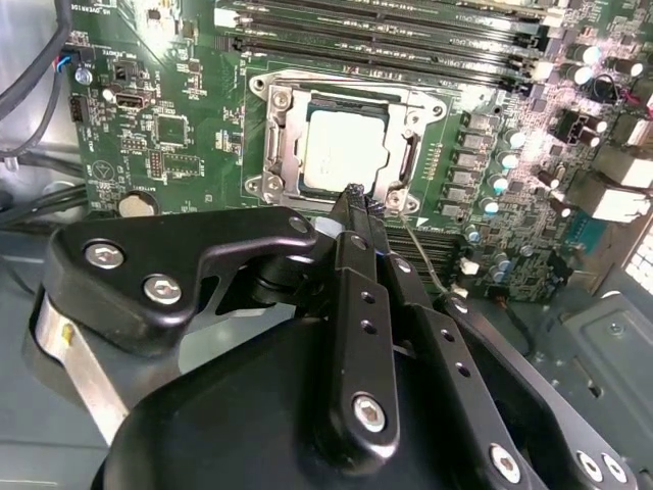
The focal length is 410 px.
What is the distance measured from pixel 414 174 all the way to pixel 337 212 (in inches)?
3.75

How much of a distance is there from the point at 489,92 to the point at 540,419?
0.172 meters

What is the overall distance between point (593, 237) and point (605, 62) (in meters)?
0.099

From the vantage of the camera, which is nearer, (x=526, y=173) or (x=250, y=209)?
(x=250, y=209)

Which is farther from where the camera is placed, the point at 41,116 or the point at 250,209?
the point at 41,116

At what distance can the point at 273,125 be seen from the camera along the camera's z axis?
0.687ft

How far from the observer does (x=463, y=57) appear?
0.648 ft

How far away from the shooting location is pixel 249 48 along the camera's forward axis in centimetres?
19.4

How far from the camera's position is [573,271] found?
0.238 metres

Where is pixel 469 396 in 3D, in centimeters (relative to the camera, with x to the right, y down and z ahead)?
(2.7, 2.9, 7.5)

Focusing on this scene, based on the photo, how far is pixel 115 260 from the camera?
0.072 meters

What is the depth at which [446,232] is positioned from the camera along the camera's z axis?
9.90 inches

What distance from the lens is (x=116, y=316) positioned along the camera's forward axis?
0.066 m

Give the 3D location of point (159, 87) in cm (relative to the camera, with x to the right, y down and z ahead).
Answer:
(-8.4, -7.9, 20.5)

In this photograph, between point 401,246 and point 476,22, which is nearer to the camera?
point 476,22

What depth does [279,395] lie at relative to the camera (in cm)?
6.7

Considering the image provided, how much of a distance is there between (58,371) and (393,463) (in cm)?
6.5

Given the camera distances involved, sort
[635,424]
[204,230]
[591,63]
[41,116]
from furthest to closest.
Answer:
[41,116], [591,63], [635,424], [204,230]

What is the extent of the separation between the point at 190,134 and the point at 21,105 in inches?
3.83

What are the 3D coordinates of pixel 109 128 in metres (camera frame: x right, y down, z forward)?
(-0.115, -0.062, 0.216)

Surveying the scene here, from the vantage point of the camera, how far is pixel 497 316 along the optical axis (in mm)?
264

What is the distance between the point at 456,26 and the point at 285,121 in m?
0.094

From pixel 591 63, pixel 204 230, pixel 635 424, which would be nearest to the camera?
pixel 204 230
